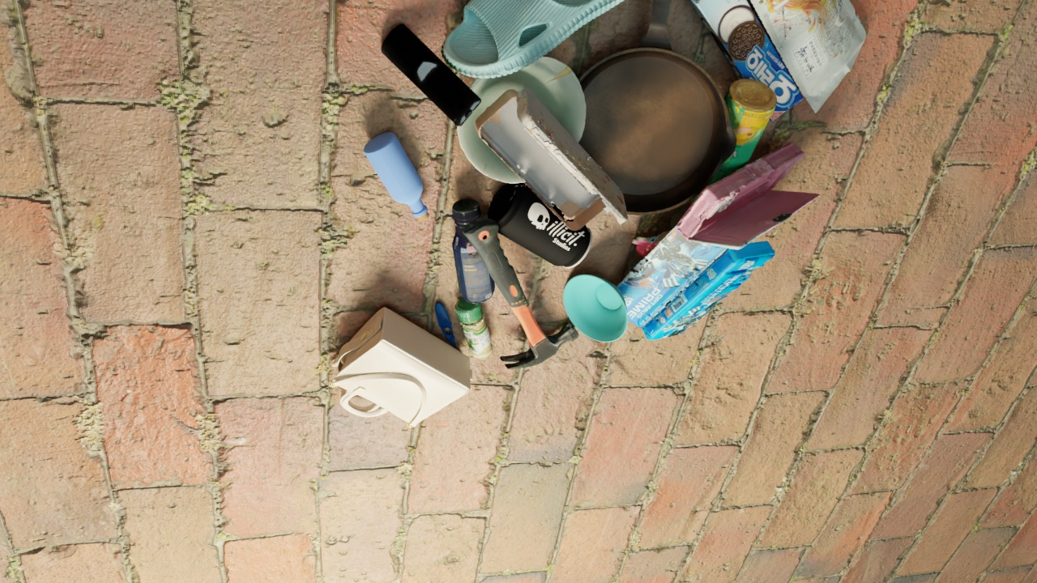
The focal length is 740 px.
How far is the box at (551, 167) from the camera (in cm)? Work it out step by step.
Edges: (501, 94), (621, 223)
Real size ≈ 23.0 cm
Size in the image = sqrt((621 - 501)^2 + (223 - 94)^2) = 176 px
Depth = focal length * real size / size in the image = 740 * 23.0 / 176 = 96.7 cm
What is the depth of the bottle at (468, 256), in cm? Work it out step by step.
Edges: (460, 200), (480, 303)
Real size ≈ 15.6 cm
Size in the image = sqrt((480 - 460)^2 + (303 - 200)^2) = 105 px
Depth = focal length * real size / size in the image = 740 * 15.6 / 105 = 109.9 cm
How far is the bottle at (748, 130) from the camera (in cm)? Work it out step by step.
Edges: (743, 78), (726, 176)
Real size ≈ 14.3 cm
Size in the image = sqrt((743 - 726)^2 + (176 - 78)^2) = 99 px
Depth = focal length * real size / size in the image = 740 * 14.3 / 99 = 106.9 cm
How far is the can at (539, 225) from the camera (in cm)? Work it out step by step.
Edges: (494, 194), (585, 258)
Real size ≈ 16.2 cm
Size in the image = sqrt((585 - 494)^2 + (258 - 194)^2) = 111 px
Depth = focal length * real size / size in the image = 740 * 16.2 / 111 = 108.0 cm
